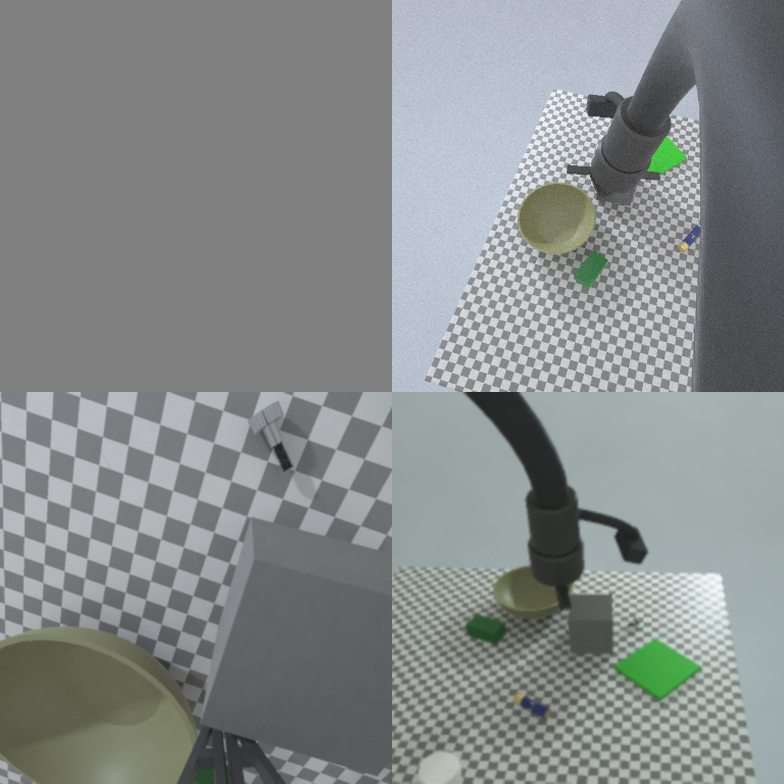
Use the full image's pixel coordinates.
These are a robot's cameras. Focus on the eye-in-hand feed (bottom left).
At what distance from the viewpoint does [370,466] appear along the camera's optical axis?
104mm

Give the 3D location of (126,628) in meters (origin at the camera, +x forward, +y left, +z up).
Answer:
(0.155, 0.039, -0.023)

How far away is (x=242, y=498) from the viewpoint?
117 mm

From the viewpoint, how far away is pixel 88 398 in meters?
0.11

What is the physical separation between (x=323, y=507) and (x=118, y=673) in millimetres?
139

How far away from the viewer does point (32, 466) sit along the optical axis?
0.13 metres

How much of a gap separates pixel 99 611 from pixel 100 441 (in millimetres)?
84

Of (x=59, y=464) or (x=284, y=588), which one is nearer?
(x=284, y=588)

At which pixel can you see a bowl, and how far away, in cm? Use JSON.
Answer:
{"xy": [81, 709], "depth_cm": 18.3}

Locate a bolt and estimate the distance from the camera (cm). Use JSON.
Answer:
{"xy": [272, 432], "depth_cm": 9.8}

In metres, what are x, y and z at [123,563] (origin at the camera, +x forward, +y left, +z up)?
(0.139, 0.037, 0.012)

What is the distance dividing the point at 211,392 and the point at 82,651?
144mm

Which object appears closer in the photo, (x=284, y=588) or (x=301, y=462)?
(x=284, y=588)

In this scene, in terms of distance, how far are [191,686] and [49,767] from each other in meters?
0.10

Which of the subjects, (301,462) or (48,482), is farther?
(48,482)

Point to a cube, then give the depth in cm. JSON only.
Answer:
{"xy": [330, 648], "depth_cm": 7.2}

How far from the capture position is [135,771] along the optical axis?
172 millimetres

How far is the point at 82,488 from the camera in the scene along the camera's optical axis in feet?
0.42

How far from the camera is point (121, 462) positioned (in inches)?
4.71

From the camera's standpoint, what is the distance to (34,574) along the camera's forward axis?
0.15m
